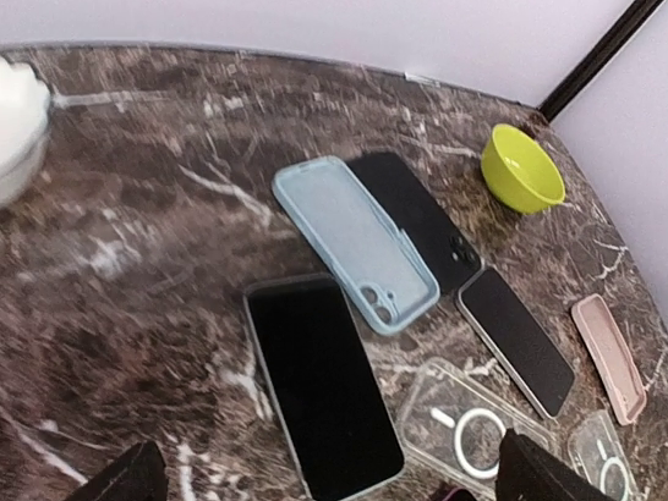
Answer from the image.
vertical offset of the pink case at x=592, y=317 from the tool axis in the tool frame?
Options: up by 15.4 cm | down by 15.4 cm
down by 15.4 cm
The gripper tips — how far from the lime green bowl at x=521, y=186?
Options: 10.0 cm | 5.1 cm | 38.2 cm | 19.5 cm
38.2 cm
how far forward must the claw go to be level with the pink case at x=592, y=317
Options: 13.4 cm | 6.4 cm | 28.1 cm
28.1 cm
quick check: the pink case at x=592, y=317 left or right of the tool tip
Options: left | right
right
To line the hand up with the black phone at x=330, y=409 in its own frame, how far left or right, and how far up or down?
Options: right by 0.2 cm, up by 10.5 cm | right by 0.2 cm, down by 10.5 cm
right by 0.2 cm, down by 10.5 cm
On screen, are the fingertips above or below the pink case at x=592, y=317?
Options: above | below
below
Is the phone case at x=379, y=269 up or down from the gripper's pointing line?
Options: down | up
down
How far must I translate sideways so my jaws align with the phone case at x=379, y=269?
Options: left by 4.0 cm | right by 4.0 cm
right by 4.0 cm
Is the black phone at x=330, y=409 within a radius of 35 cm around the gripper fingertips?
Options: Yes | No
Yes
